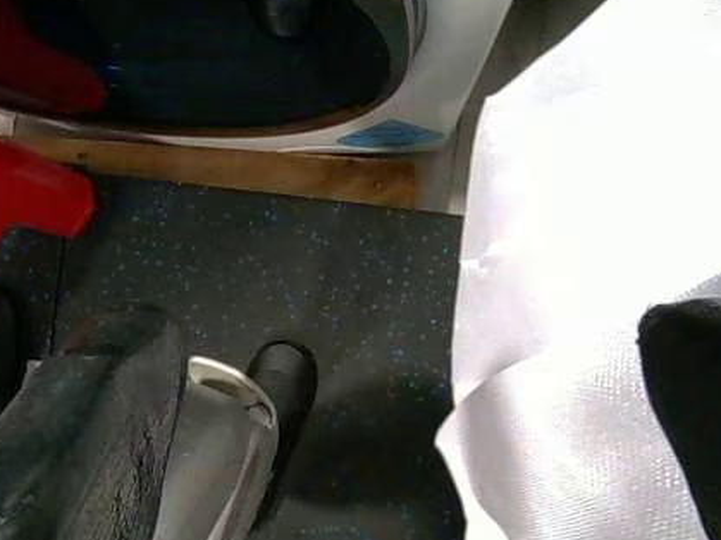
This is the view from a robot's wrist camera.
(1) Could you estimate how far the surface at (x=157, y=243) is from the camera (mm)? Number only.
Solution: 677
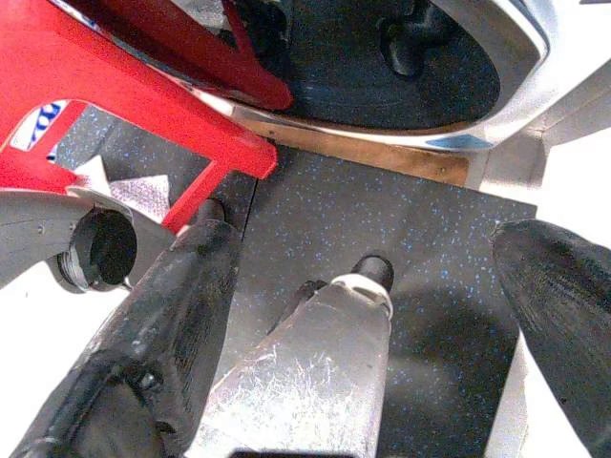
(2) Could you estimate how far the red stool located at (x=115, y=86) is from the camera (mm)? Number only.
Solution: 372
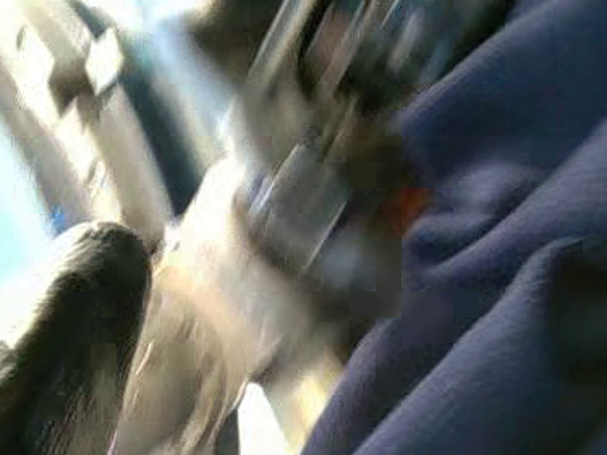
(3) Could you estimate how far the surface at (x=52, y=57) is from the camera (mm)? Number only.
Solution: 290
